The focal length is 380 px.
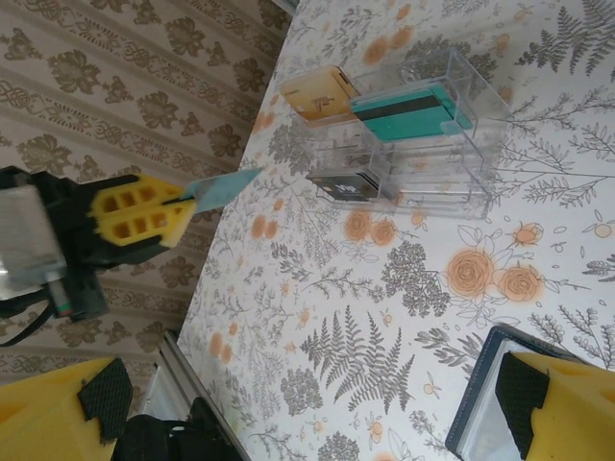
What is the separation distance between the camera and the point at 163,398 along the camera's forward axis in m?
0.694

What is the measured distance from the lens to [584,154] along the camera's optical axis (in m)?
0.273

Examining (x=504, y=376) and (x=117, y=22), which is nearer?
(x=504, y=376)

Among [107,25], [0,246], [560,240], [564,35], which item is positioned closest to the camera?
[0,246]

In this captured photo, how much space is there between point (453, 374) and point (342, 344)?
5.06 inches

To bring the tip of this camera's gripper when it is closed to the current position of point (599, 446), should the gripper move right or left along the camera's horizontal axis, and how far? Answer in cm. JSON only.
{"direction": "right", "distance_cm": 4.8}

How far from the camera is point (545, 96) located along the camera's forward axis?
12.05 inches

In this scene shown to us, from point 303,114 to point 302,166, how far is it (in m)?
0.139

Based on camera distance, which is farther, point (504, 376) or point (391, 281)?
point (391, 281)

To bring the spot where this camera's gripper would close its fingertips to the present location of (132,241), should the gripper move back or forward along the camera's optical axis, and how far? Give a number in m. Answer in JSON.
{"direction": "forward", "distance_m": 0.143}

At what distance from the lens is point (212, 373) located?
1.929 ft

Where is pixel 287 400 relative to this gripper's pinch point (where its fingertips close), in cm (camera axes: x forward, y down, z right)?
(35.0, 16.6, -2.8)

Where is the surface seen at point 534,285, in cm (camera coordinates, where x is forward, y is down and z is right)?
(27.6, 4.1, 16.6)

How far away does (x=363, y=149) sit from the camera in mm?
458

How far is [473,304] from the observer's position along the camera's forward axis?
0.307 metres

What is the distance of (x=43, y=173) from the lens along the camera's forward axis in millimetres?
247

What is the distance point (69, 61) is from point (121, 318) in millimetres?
454

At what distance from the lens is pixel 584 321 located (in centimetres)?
24.7

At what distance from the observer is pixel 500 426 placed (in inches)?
10.23

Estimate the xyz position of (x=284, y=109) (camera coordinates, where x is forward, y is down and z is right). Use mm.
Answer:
(636, -204, -43)

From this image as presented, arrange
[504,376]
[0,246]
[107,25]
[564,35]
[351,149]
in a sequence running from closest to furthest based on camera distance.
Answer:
[504,376] < [0,246] < [564,35] < [351,149] < [107,25]

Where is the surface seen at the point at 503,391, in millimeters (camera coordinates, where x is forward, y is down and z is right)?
(93, 40, 48)

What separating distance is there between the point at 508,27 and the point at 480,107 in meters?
0.080

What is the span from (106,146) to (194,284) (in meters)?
0.315

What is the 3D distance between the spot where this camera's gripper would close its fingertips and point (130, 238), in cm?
18.6

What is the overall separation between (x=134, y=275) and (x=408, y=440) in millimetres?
582

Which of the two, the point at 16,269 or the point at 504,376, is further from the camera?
the point at 16,269
